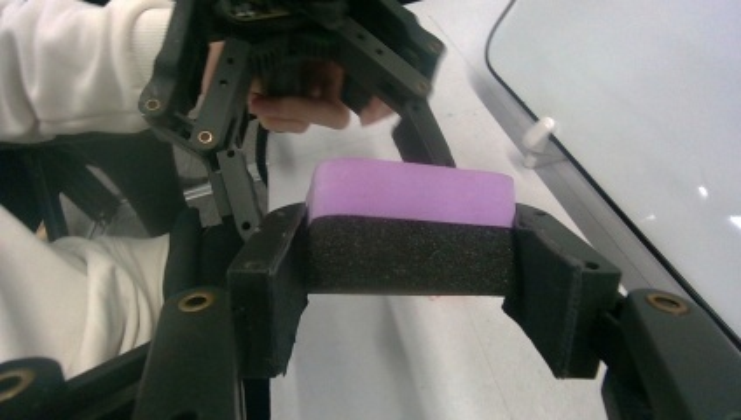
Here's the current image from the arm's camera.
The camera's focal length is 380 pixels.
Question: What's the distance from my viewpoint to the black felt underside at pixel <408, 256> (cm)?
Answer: It's 8.7 cm away.

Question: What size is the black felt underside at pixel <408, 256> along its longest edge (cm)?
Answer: Best guess, 4.8 cm.

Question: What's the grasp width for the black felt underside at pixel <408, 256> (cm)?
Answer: 1.7 cm, roughly.

